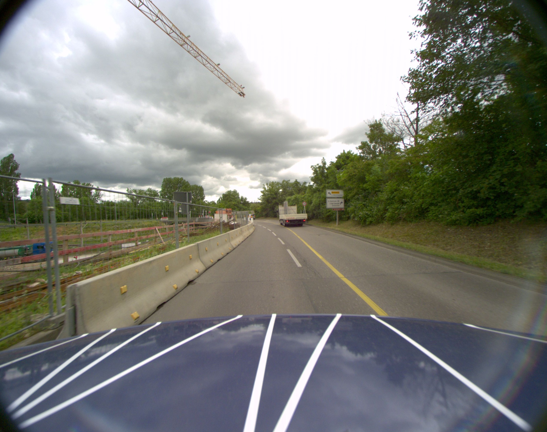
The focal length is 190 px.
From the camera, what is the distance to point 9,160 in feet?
256

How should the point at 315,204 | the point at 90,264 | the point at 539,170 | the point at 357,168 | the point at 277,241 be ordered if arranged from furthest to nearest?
1. the point at 315,204
2. the point at 357,168
3. the point at 277,241
4. the point at 90,264
5. the point at 539,170

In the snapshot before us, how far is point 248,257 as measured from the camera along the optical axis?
8.00 m

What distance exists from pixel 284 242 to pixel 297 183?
34.4 m

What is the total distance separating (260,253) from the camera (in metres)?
8.67

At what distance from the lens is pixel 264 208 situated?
56746 millimetres

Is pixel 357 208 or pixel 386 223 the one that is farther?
pixel 357 208

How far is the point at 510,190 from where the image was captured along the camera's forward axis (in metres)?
5.53

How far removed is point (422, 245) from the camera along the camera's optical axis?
8085 mm

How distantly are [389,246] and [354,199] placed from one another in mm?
10158

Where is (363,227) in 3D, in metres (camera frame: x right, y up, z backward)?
(6.74, -0.75, -14.62)

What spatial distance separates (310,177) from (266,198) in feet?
71.3

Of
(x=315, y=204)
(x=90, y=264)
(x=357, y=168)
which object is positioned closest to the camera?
(x=90, y=264)

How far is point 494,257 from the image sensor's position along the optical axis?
5.55 metres

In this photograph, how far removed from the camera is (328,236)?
1329 cm

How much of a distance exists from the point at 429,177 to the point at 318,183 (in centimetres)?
1979

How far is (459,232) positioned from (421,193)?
2.92 m

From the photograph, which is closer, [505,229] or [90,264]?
[505,229]

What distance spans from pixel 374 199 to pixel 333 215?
22.2ft

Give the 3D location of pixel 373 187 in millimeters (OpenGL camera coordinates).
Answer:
(7492, 2302, -14636)

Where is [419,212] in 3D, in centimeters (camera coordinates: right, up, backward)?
(717, 28, -955)

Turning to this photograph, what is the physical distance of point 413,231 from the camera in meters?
9.71

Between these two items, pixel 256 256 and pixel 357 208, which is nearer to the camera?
pixel 256 256
